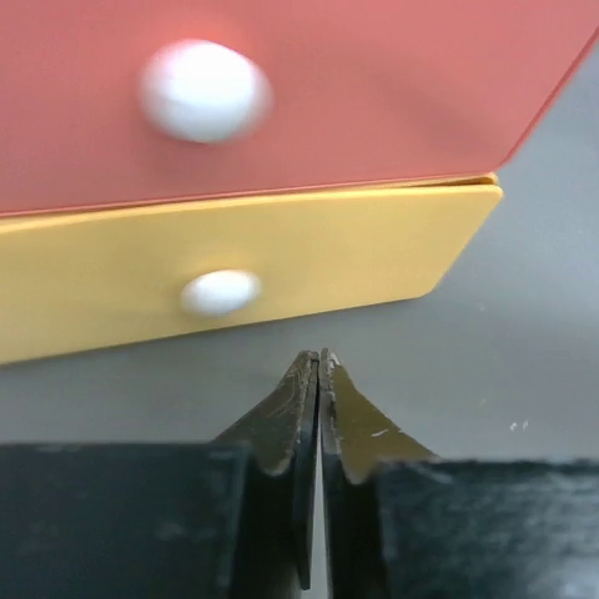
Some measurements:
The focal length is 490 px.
A gripper closing on the white knob seen at [204, 94] needs an opening of about 2.6 centimeters.
Of the pair the yellow drawer seen at [35, 287] and the white knob seen at [204, 94], the one farther out is the yellow drawer.
The actual distance between the white knob seen at [204, 94] and the yellow drawer seen at [35, 287] is close to 8.1 centimeters.
